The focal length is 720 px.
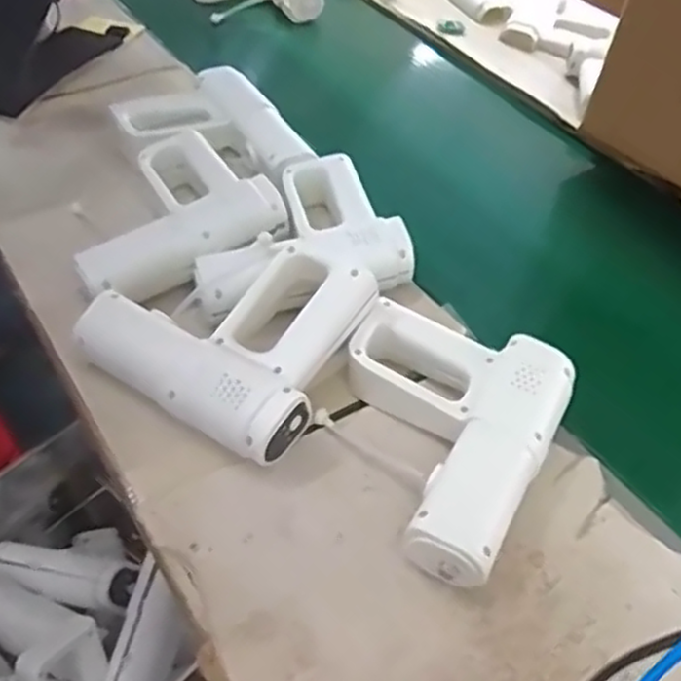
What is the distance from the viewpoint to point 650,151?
0.854m

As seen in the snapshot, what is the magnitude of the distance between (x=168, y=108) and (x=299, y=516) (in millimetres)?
554

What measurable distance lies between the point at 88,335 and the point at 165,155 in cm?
27.7

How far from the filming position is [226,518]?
21.87 inches

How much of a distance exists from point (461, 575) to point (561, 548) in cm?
9.4

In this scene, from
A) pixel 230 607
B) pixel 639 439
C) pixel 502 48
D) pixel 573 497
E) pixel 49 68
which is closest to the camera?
pixel 230 607

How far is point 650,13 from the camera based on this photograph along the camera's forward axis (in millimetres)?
810

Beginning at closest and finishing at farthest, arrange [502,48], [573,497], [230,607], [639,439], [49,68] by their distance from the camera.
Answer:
[230,607] < [573,497] < [639,439] < [49,68] < [502,48]

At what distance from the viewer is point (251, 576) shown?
1.718ft

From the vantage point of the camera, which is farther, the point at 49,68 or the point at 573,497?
the point at 49,68

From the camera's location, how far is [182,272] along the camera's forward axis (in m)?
0.696

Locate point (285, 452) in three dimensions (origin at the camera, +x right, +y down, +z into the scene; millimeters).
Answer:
(-45, 92, 592)

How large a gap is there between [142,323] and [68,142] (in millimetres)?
399

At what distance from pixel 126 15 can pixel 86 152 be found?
53.2 cm

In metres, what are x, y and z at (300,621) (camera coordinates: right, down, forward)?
(-0.028, 0.194, 0.498)

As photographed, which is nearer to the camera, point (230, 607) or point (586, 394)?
point (230, 607)

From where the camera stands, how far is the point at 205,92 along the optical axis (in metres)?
0.896

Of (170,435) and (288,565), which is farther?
(170,435)

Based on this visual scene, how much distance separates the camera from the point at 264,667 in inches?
18.75

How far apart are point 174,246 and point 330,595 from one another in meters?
0.355

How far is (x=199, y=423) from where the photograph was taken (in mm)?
567

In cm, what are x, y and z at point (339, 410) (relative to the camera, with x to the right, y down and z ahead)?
(-0.1, 6.2, 63.1)

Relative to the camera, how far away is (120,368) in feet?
1.994
